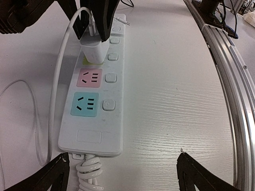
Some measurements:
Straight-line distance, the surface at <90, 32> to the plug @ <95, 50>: 2.3 centimeters.
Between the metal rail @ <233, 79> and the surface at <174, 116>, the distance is 17.8 centimeters.
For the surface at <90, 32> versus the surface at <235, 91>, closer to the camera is the surface at <90, 32>.
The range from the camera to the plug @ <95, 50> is 15.7 centimeters.
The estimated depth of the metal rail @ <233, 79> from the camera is 23.0 centimeters.
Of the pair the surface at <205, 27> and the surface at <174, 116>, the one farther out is the surface at <205, 27>.
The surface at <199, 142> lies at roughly 17.7 centimeters from the camera.
